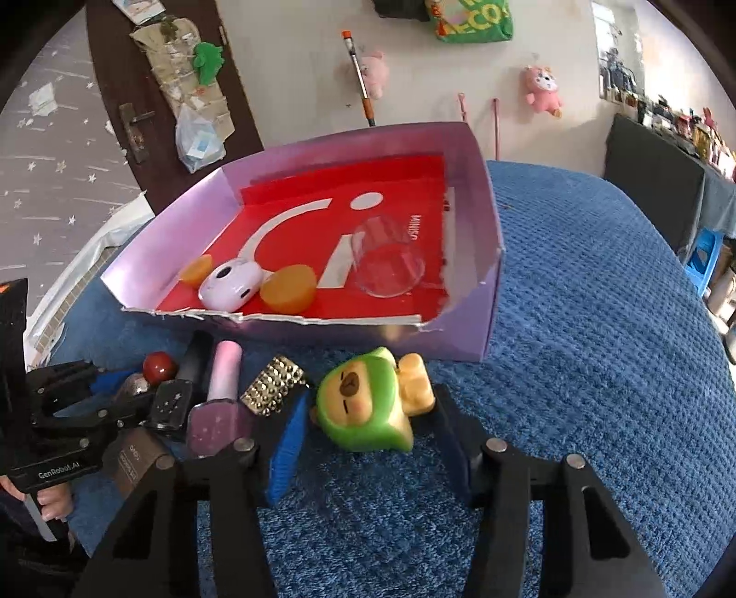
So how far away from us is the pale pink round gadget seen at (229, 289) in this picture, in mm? 179 millimeters
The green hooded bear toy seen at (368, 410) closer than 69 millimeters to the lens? no
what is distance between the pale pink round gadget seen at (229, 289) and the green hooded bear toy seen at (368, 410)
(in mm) 137 millimeters
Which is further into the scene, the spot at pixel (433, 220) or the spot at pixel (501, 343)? the spot at pixel (433, 220)
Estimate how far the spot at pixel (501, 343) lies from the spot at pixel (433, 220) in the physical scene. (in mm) 122 millimeters
